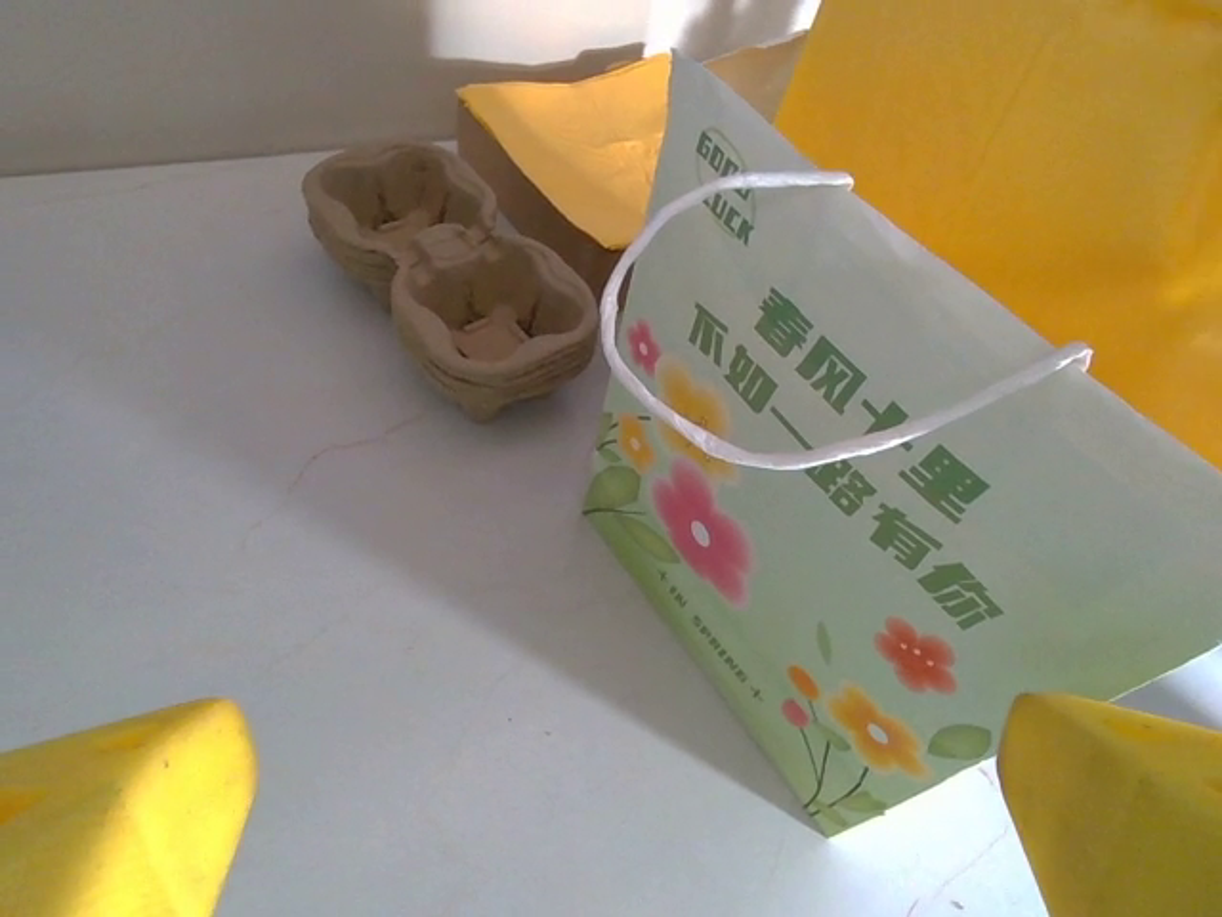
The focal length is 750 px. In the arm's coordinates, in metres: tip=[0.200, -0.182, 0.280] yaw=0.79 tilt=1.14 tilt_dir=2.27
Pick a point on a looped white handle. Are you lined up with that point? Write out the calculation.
Looped white handle: at (1075, 354)
Where the gripper would land, going straight down: below the picture
Offset right in the picture ~ 0.101 m
Offset up in the picture ~ 0.089 m
Picture right, in the arm's axes = (cos(yaw), sin(yaw)) = (cos(0.79), sin(0.79)) = (0.704, 0.710)
Picture up, in the arm's axes = (-sin(yaw), cos(yaw)) = (-0.710, 0.704)
Move = offset right * picture right + offset up * picture up = 0.101 * (0.704, 0.710) + 0.089 * (-0.710, 0.704) = (0.008, 0.134) m
Goal = tip + move = (0.200, -0.182) + (0.008, 0.134) = (0.208, -0.048) m
Length of the move = sqrt(0.008**2 + 0.134**2) = 0.134 m
Lined up (within 0.02 m)? 0.134 >= 0.02, so no
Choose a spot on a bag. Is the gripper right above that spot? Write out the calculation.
Bag: at (1003, 539)
Where the gripper would land, going straight down: below the picture
Offset right in the picture ~ 0.113 m
Offset up in the picture ~ 0.075 m
Picture right, in the arm's axes = (cos(yaw), sin(yaw)) = (cos(0.79), sin(0.79)) = (0.704, 0.710)
Picture up, in the arm's axes = (-sin(yaw), cos(yaw)) = (-0.710, 0.704)
Move = offset right * picture right + offset up * picture up = 0.113 * (0.704, 0.710) + 0.075 * (-0.710, 0.704) = (0.026, 0.133) m
Goal = tip + move = (0.200, -0.182) + (0.026, 0.133) = (0.226, -0.049) m
Length of the move = sqrt(0.026**2 + 0.133**2) = 0.136 m
Lined up (within 0.02 m)? 0.136 >= 0.02, so no
